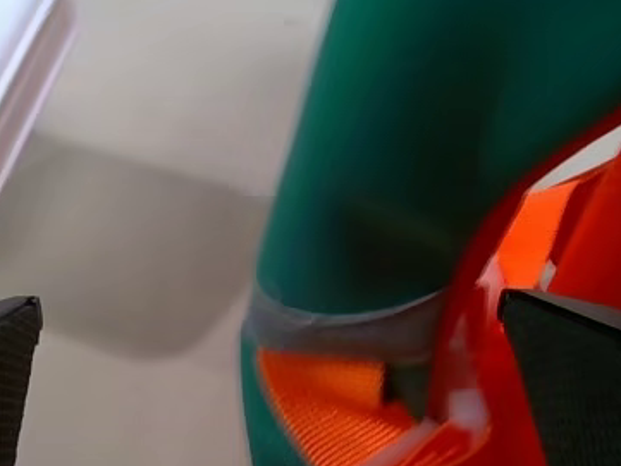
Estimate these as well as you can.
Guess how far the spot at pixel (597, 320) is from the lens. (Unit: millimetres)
It's 86 mm away.
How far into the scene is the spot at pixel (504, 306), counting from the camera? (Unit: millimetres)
Estimated at 113 mm.
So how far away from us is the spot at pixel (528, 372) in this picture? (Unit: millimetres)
Roughly 101 mm from the viewpoint.
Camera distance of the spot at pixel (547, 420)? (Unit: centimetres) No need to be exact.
It's 9 cm away.
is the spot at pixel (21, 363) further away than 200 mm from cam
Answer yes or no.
No
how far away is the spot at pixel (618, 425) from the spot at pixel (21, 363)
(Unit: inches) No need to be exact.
They're about 3 in apart.
